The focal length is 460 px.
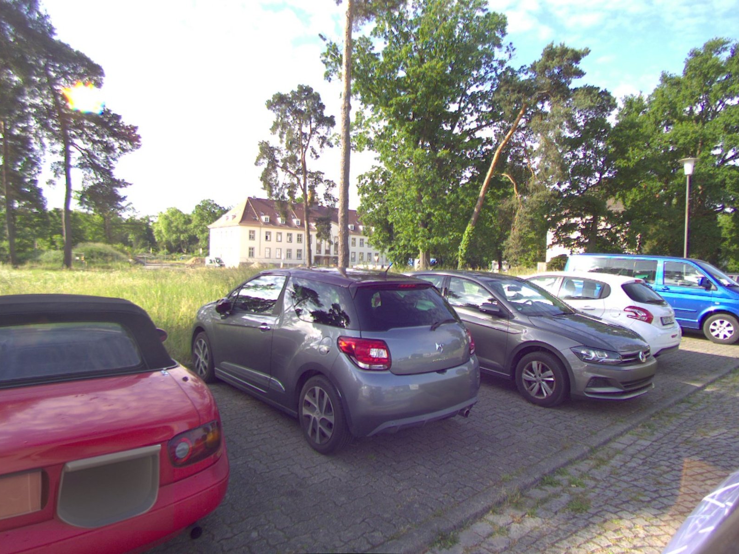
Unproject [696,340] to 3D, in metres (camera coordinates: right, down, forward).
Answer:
(7.37, 1.38, 10.69)

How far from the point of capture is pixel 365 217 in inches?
2683

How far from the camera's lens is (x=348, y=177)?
63.8 ft

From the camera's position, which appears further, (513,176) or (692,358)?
(513,176)

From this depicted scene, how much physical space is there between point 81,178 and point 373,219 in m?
40.5

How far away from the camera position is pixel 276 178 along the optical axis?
5391cm

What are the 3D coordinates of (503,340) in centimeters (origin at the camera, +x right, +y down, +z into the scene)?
(164, 74, 572)

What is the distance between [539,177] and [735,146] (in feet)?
99.5

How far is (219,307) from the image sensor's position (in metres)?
4.96

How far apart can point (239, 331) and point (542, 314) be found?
3.57m

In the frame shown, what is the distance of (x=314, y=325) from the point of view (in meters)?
3.88

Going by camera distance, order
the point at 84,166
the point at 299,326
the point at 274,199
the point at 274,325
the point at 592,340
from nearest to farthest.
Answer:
the point at 299,326 → the point at 274,325 → the point at 592,340 → the point at 84,166 → the point at 274,199

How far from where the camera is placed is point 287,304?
4.26 meters

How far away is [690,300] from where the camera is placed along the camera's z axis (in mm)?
11278

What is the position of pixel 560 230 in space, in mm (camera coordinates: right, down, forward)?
(20190, -4740, 49334)

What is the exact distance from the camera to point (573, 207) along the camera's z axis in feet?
161

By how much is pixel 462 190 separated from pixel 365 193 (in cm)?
3413

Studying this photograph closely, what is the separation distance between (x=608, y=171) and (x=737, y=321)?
48474mm

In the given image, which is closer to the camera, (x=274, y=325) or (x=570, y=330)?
(x=274, y=325)

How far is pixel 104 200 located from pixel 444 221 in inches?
1226

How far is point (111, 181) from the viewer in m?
40.3

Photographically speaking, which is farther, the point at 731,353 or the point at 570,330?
the point at 731,353

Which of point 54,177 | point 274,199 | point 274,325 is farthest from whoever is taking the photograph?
point 274,199
